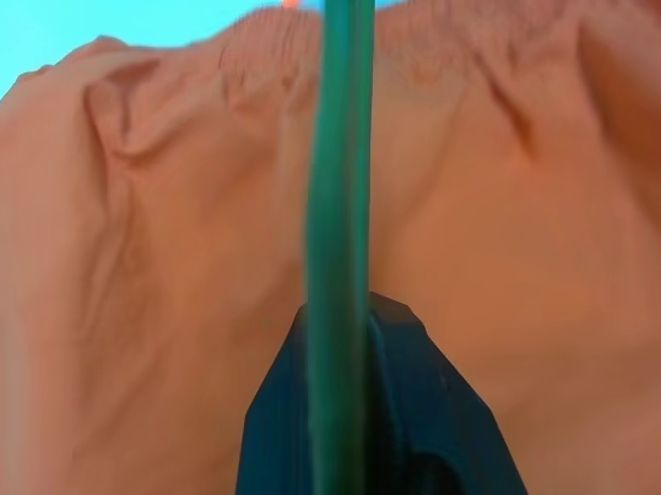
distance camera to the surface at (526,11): 0.158 m
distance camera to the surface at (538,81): 0.147 m
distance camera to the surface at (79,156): 0.143 m
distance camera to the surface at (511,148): 0.145 m
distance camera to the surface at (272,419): 0.064 m
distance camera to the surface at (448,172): 0.144 m
